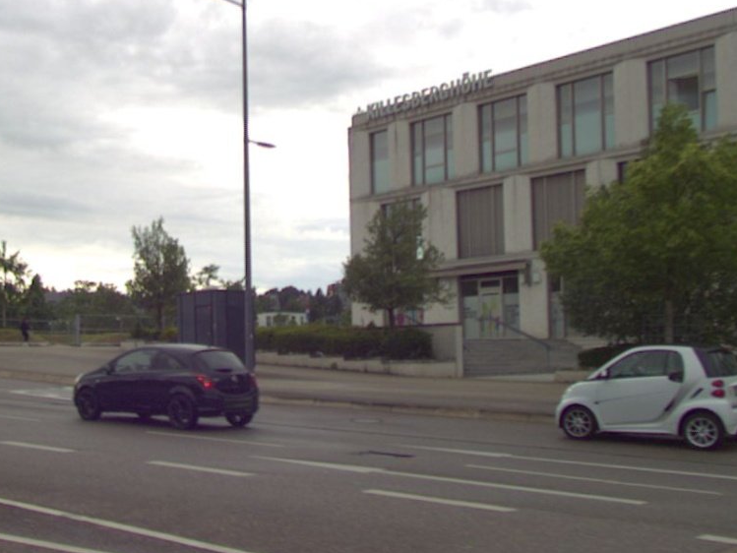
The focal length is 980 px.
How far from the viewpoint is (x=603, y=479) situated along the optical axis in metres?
12.4

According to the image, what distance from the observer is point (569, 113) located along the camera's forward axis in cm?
4946

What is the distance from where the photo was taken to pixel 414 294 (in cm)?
3505

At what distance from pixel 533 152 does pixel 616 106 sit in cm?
421

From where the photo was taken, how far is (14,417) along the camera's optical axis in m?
18.9

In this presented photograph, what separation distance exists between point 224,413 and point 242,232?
9085mm

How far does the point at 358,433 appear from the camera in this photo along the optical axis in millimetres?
17995

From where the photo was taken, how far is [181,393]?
16.7 m

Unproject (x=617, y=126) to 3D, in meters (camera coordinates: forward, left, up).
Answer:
(45.64, -10.32, 6.21)

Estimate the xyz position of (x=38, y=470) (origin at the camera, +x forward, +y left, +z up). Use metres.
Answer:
(10.34, 3.62, -2.09)

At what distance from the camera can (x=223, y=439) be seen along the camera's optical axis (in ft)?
52.4

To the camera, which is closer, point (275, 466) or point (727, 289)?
point (275, 466)

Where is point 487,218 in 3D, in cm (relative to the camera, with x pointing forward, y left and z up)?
(5023, -550, 268)

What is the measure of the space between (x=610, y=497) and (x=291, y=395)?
7.09m

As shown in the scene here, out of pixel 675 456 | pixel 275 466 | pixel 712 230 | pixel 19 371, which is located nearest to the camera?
pixel 275 466

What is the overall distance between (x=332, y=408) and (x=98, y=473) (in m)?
11.8

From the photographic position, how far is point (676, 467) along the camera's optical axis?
46.0ft

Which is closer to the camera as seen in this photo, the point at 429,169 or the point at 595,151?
the point at 595,151

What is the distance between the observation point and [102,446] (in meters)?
13.9

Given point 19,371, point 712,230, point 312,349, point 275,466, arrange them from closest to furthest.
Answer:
point 275,466, point 712,230, point 19,371, point 312,349

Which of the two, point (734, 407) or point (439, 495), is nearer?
point (439, 495)

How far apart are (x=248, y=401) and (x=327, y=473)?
481cm

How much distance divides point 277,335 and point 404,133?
59.0 ft
